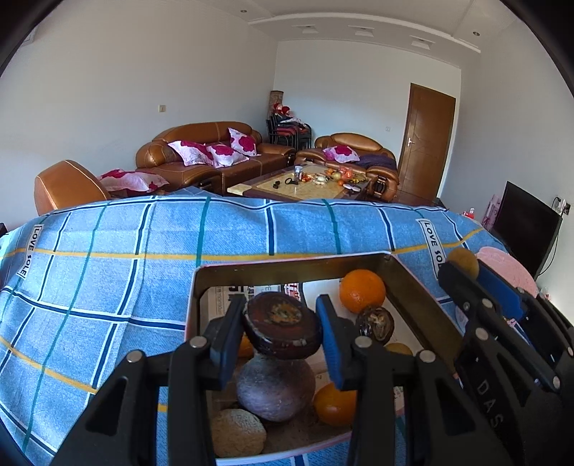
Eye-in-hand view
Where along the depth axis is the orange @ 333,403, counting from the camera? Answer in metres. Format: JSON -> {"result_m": 0.103}
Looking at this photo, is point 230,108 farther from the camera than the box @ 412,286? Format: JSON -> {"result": true}
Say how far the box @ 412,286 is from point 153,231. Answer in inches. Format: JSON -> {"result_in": 11.2}
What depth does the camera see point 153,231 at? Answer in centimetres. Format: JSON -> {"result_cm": 22.5}
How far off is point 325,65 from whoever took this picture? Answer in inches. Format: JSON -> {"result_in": 117.9}
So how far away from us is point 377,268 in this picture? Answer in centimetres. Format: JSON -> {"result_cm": 22.9}
